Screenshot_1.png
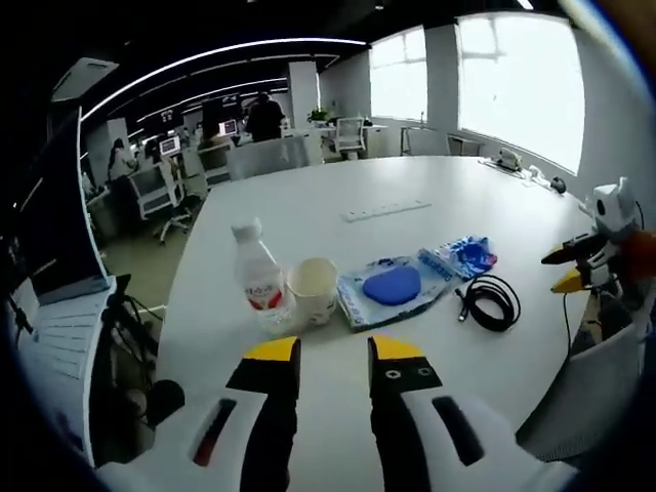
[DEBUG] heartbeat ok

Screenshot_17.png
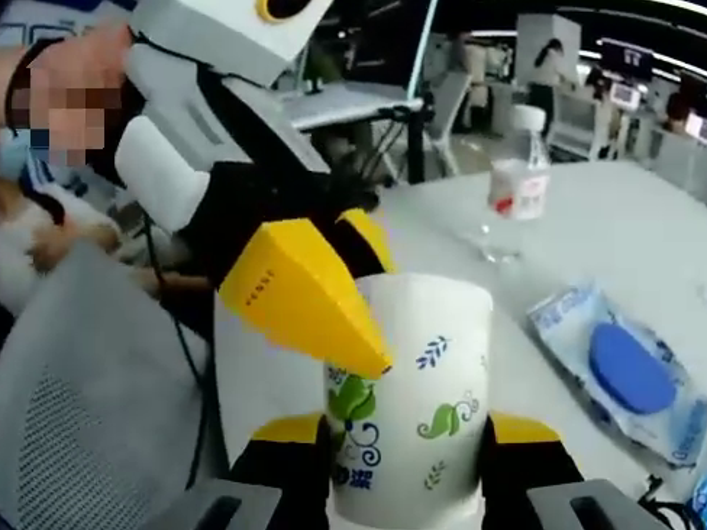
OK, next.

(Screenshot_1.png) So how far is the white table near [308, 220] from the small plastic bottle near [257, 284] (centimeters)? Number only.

35.6

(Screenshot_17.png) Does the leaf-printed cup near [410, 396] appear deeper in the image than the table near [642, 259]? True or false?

false

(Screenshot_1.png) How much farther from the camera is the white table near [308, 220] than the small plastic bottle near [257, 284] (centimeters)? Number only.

33.9

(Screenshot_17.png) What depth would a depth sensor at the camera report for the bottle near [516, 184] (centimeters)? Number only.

25.6

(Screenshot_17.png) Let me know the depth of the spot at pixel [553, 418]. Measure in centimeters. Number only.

17.0

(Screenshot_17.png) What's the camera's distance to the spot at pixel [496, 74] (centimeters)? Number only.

336.5

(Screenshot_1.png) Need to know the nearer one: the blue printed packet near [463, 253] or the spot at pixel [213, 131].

blue printed packet near [463, 253]

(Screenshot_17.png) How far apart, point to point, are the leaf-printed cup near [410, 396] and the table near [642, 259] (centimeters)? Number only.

44.9

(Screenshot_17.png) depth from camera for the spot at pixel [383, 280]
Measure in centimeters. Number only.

9.5

